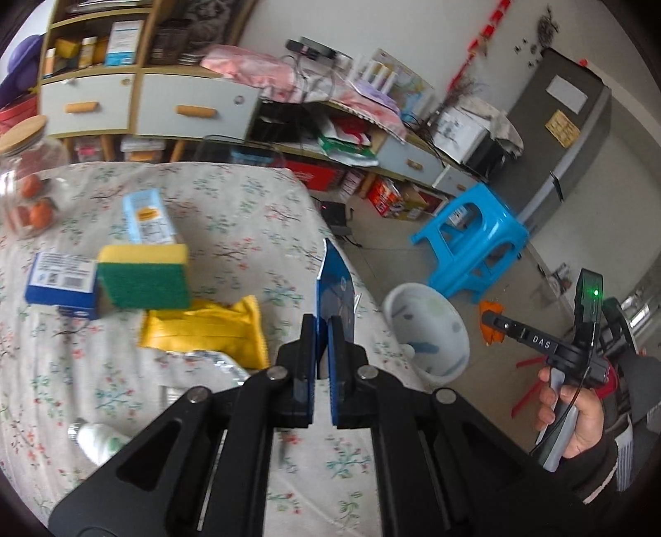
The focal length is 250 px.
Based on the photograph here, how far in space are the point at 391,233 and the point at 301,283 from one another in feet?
3.062

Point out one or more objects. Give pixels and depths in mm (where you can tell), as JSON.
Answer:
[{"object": "blue stool", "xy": [475, 236], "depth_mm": 885}, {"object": "bin", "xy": [430, 331], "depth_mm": 472}, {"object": "blue snack wrapper", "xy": [336, 289]}, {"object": "yellow cloth", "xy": [207, 331], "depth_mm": 207}, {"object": "yellow-green sponge", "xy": [145, 273], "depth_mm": 171}, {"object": "white tube", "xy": [99, 442]}]

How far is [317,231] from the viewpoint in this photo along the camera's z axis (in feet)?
1.290

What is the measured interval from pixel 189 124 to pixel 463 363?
89.7 centimetres

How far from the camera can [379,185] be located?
3.946ft

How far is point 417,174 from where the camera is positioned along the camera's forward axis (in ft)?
3.857

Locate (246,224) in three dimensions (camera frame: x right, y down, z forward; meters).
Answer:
(-0.102, -0.048, 0.340)

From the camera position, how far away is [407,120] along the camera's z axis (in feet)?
3.804

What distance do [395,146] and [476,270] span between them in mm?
770

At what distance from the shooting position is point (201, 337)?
20.0cm

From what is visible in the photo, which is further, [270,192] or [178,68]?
[178,68]

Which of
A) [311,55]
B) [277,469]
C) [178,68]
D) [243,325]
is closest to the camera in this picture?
[277,469]

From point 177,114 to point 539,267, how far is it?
3.725 meters

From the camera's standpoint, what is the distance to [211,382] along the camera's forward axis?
0.194m

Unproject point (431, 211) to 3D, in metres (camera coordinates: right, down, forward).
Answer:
(0.693, -0.307, 1.483)

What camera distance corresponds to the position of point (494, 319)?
236 millimetres

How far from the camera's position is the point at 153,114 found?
53.2 cm

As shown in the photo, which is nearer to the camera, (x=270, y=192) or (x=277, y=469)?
(x=277, y=469)
